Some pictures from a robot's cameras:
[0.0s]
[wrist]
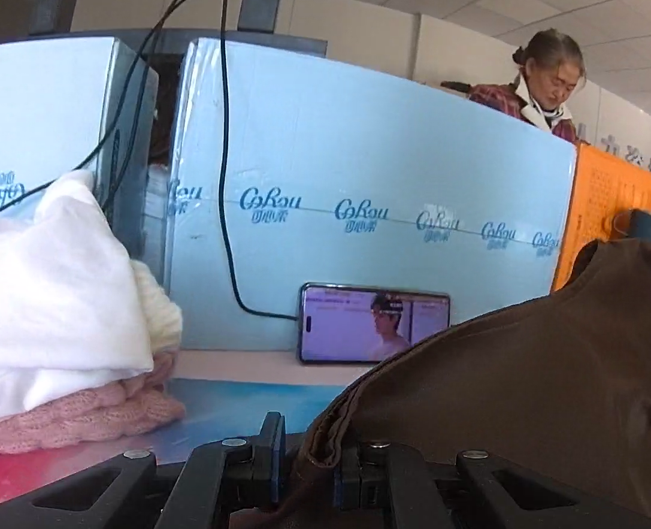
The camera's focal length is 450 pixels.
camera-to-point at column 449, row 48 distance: 389.5 cm
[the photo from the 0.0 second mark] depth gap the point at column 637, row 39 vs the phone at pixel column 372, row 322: 230.3 cm
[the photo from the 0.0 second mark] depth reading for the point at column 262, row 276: 39.3 cm
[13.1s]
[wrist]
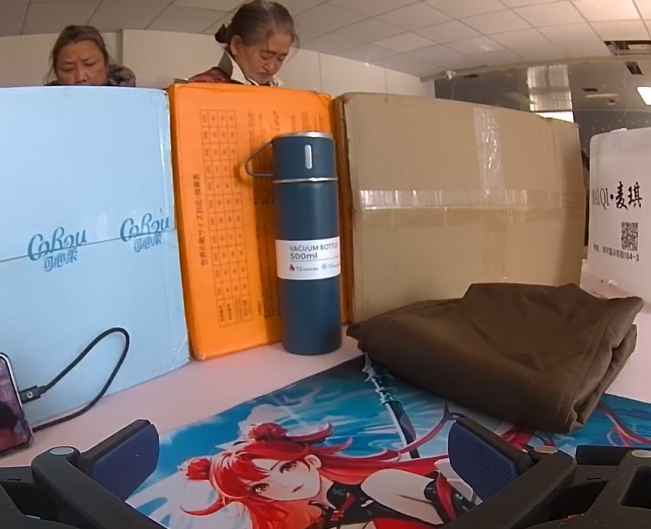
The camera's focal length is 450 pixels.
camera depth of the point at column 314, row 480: 23.4 cm
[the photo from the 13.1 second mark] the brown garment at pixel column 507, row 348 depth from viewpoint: 34.1 cm
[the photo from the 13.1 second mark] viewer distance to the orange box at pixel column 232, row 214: 45.1 cm
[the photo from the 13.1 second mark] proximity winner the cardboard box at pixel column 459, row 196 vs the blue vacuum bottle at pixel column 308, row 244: the blue vacuum bottle
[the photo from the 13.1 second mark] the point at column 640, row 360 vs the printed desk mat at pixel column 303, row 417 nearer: the printed desk mat at pixel column 303, row 417
